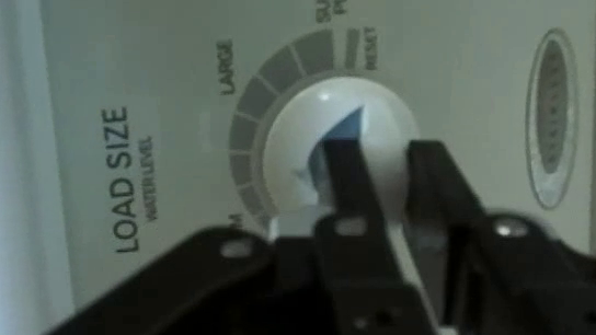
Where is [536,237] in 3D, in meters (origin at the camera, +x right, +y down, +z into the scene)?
(0.037, 0.011, 0.130)

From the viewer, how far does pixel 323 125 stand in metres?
0.18

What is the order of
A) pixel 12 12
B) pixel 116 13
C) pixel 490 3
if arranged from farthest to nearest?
pixel 490 3
pixel 116 13
pixel 12 12

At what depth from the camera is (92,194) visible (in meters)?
0.18

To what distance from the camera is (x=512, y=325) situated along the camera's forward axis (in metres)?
0.11

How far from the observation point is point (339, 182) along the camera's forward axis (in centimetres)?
14.9

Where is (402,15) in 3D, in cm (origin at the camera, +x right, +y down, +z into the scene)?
(2.5, -3.6, 19.3)

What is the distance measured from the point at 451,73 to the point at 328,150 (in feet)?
0.18

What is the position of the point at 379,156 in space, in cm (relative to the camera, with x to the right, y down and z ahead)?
(1.8, -0.3, 18.4)

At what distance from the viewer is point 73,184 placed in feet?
0.58

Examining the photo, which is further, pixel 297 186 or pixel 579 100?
pixel 579 100

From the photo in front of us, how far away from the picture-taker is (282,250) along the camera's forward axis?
0.13 metres

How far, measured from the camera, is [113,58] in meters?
0.17

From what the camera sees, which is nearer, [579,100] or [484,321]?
[484,321]

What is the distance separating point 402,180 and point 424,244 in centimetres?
2.9

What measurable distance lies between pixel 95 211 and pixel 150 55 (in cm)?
3.7

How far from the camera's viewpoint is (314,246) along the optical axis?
4.91 inches

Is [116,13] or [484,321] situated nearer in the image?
[484,321]

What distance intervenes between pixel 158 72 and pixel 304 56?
34mm

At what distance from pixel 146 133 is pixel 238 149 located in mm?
22

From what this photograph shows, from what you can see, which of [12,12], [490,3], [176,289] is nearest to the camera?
[176,289]

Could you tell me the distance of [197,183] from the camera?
185mm

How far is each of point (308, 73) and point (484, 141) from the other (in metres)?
0.05
